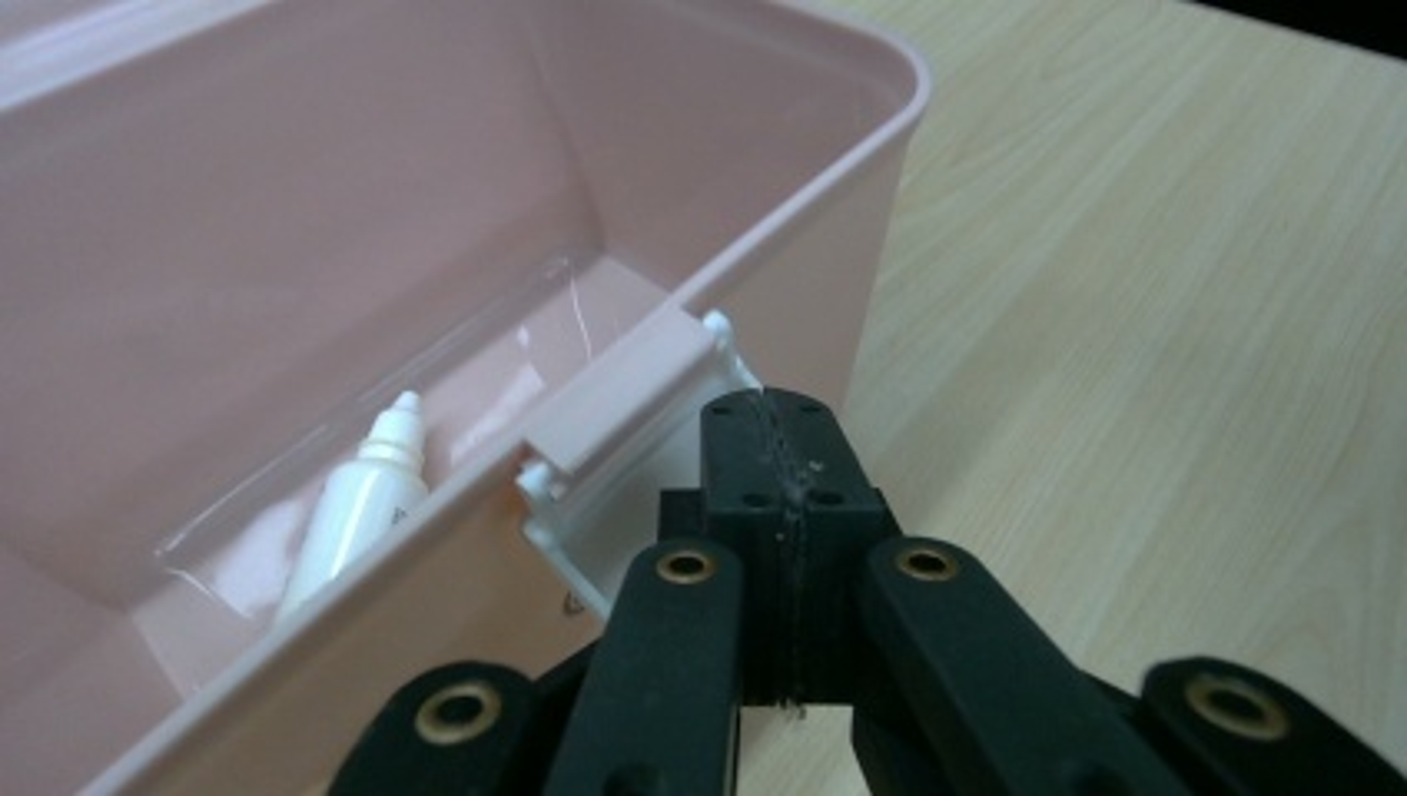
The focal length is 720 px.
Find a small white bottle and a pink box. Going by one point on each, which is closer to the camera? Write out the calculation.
Small white bottle: at (373, 489), depth ~ 20.7 cm
Pink box: at (353, 200), depth ~ 23.2 cm
Depths: 20.7 < 23.2
Closer to the camera: small white bottle
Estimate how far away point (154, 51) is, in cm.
17.5
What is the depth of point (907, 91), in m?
0.15
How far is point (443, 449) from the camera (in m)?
0.25
